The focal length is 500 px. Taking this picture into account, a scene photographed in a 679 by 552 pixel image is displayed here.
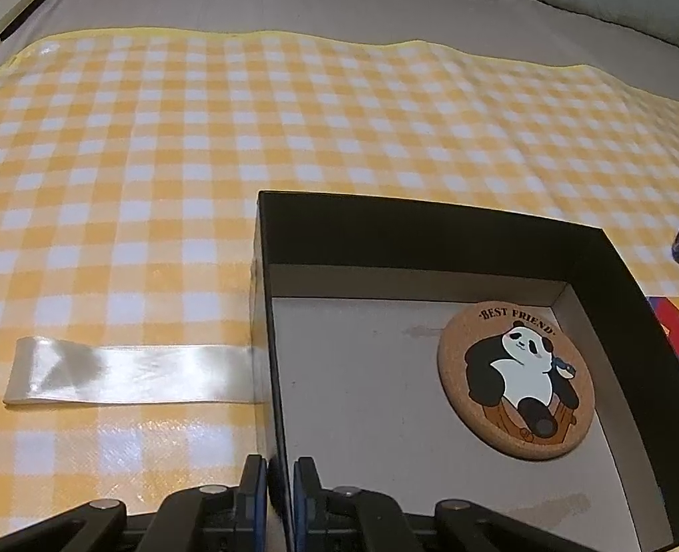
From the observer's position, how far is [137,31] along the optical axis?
0.47 m

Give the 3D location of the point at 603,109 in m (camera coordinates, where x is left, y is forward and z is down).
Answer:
(-0.335, 0.540, -0.220)

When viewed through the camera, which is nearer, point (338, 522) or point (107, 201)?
point (338, 522)

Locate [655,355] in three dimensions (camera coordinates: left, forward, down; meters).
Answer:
(-0.169, 0.223, 0.035)

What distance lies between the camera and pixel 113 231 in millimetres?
278

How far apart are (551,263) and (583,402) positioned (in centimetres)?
8.4

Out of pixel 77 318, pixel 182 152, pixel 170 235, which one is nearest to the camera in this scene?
pixel 77 318

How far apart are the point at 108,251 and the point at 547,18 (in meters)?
0.89

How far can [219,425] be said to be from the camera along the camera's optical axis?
209mm

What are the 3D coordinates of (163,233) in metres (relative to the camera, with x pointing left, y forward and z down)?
(0.105, 0.284, -0.027)

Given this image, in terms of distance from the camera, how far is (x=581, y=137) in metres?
0.49

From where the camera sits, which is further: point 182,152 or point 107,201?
point 182,152

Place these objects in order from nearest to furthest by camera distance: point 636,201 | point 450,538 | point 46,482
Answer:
1. point 450,538
2. point 46,482
3. point 636,201

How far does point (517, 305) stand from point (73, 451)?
0.26 meters

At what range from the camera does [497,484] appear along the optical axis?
0.21 metres

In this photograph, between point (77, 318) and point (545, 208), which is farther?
point (545, 208)

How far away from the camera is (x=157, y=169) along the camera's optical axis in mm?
327

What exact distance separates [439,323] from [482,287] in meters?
0.04

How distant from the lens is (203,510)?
0.09 m

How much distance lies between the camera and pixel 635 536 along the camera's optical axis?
0.20 meters

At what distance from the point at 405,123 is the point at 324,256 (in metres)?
0.24

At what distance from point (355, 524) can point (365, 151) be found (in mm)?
339

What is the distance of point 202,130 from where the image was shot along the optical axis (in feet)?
1.21
